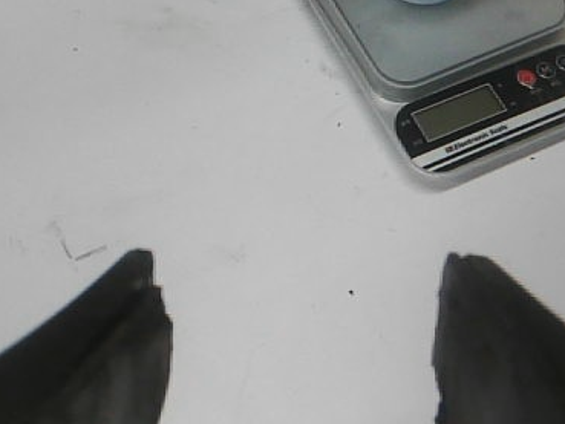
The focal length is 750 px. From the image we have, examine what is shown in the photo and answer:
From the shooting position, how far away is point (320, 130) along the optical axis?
0.451m

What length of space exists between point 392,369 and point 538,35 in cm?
21.5

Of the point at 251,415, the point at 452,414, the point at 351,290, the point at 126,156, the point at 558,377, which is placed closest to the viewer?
the point at 558,377

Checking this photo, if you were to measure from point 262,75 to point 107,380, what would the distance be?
0.386m

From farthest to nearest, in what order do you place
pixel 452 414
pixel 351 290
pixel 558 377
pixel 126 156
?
1. pixel 126 156
2. pixel 351 290
3. pixel 452 414
4. pixel 558 377

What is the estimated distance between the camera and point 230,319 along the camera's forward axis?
403mm

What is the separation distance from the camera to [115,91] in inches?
18.14

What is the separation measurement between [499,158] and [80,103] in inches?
10.02

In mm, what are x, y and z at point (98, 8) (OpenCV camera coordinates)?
(-120, -133, 487)

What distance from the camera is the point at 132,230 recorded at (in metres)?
0.423

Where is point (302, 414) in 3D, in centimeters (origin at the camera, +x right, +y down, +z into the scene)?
(1.0, 9.9, 38.4)

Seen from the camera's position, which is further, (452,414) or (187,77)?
(187,77)

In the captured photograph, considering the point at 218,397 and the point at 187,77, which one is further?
the point at 187,77

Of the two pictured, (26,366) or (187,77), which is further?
(187,77)

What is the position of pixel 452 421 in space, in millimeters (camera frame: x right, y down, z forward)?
(26, 31, 116)

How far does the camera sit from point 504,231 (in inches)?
16.72

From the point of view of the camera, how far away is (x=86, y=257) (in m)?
0.417

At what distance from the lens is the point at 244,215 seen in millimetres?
428

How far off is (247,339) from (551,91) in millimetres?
229

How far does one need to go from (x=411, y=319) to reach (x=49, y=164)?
0.728 ft

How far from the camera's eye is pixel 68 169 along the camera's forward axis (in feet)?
1.440

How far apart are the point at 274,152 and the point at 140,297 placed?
0.339 meters

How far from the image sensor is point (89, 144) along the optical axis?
0.446 meters
